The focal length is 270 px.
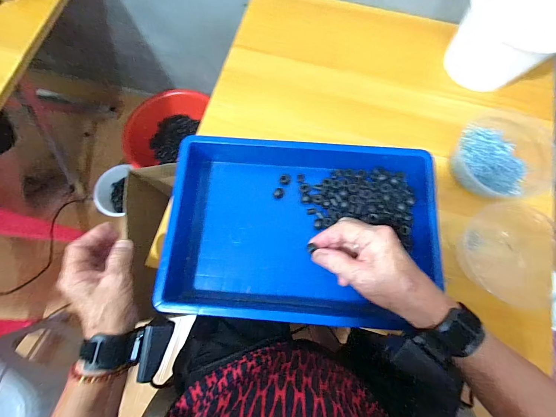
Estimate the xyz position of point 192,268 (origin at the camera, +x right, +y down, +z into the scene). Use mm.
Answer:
(-127, 89, 399)

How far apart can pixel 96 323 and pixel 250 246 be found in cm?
21.0

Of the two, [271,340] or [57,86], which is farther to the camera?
[57,86]

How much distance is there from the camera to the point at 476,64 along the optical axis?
479 mm

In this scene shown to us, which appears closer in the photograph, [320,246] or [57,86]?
[320,246]

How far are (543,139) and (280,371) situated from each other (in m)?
0.576

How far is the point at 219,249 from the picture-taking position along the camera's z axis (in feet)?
1.353

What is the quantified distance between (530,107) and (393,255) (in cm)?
44.7

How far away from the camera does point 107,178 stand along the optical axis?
2.902 feet

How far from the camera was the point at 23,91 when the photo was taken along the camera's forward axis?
30.04 inches

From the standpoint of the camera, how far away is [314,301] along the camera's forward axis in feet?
1.312

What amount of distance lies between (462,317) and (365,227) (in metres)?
0.121

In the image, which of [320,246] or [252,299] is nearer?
[320,246]

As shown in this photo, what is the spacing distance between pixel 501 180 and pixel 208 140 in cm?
46.1

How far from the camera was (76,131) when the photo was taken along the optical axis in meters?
0.966

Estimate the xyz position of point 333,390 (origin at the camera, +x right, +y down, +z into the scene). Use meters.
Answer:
(0.071, 0.232, 0.340)

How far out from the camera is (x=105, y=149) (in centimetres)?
109.1

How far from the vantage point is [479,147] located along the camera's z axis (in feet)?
1.393

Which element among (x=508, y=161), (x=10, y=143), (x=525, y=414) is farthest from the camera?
(x=10, y=143)

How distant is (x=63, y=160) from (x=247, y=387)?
970 mm

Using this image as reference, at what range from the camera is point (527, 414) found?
233 mm

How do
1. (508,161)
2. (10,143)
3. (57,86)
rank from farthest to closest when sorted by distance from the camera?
(57,86) → (10,143) → (508,161)

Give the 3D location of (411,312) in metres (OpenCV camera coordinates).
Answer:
(0.135, 0.106, 0.271)
